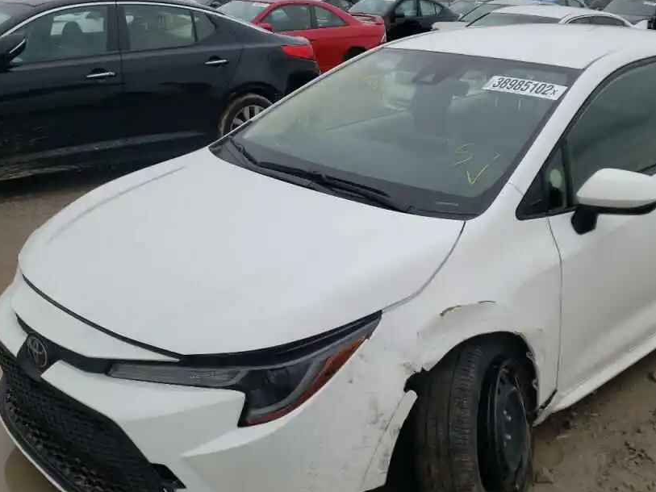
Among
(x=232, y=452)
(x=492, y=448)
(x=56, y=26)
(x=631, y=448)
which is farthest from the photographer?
(x=56, y=26)

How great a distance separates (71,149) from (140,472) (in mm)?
4522

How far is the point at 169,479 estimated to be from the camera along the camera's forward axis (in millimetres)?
2260

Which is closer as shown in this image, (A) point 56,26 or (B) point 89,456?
(B) point 89,456

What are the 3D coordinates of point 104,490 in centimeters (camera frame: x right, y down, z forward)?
(-66, 72, 248)

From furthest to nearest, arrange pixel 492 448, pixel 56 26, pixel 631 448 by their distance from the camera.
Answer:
1. pixel 56 26
2. pixel 631 448
3. pixel 492 448

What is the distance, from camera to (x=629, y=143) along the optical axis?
3297 mm

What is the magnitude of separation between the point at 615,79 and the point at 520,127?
547mm

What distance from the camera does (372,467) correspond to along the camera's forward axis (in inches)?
92.3

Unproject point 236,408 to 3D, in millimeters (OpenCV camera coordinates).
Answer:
(-240, 431, 2206)

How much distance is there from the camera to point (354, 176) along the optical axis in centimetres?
305

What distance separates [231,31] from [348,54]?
572cm

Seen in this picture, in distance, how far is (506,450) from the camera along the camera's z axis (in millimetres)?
2684

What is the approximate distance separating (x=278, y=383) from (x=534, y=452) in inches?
56.2

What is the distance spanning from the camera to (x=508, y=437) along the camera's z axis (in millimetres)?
2705

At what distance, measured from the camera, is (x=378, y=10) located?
17.5m

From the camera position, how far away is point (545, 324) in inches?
109

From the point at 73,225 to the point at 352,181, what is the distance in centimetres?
102

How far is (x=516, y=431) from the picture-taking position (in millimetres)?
2754

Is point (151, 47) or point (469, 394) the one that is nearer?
point (469, 394)

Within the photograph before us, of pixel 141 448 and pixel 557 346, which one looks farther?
pixel 557 346

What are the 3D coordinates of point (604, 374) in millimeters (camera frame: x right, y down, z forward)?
(1093, 508, 3211)

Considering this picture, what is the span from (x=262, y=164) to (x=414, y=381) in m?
1.29
